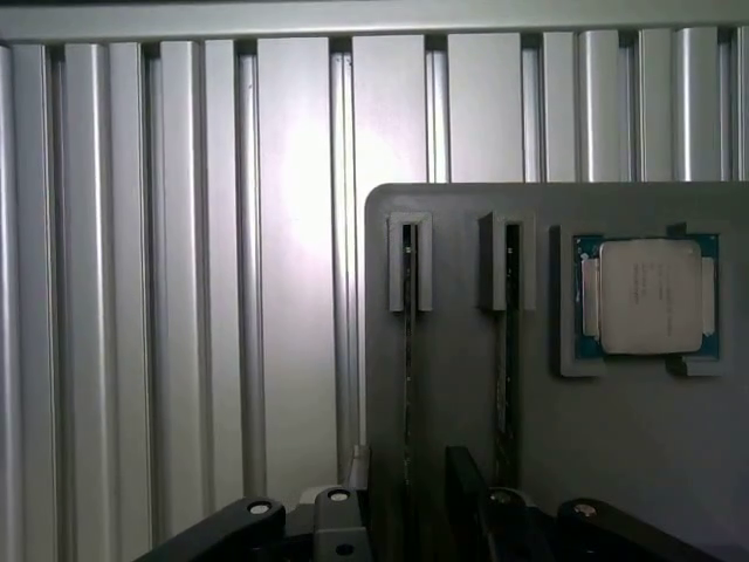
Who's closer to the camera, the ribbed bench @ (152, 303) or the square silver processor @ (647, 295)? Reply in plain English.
Of the ribbed bench @ (152, 303) and the square silver processor @ (647, 295), nearest the camera position is the square silver processor.
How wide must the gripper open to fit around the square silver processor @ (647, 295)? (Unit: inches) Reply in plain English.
The square silver processor @ (647, 295) measures 1.5 in across.
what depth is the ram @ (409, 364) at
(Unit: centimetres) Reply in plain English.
The camera is separated from the ram @ (409, 364) by 17.8 cm.
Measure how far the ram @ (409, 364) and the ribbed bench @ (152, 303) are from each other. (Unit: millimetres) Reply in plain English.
The real-world distance between the ram @ (409, 364) and the ribbed bench @ (152, 303) is approximately 110 mm.
